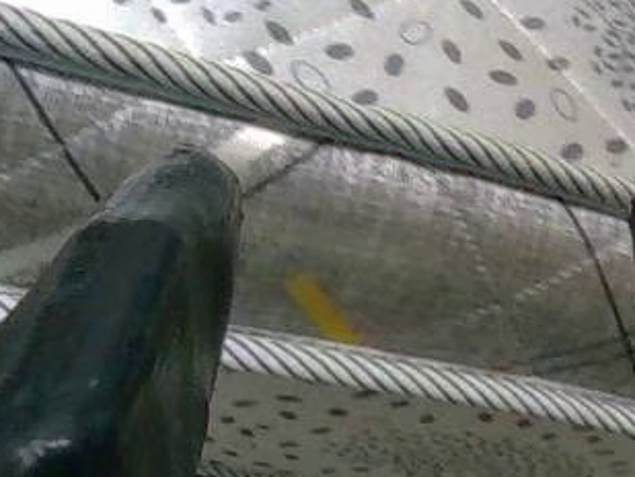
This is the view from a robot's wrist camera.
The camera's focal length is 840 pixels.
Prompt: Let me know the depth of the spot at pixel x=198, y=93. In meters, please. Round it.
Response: approx. 0.18 meters

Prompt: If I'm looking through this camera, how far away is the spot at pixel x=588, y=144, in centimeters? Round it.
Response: approx. 22 centimeters

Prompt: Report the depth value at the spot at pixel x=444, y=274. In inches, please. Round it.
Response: approx. 8 inches

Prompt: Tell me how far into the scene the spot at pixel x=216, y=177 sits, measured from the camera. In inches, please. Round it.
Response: approx. 4 inches

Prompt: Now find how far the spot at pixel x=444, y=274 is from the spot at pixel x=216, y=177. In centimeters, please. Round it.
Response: approx. 12 centimeters

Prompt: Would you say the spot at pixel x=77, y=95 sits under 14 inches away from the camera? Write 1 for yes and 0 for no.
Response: 1

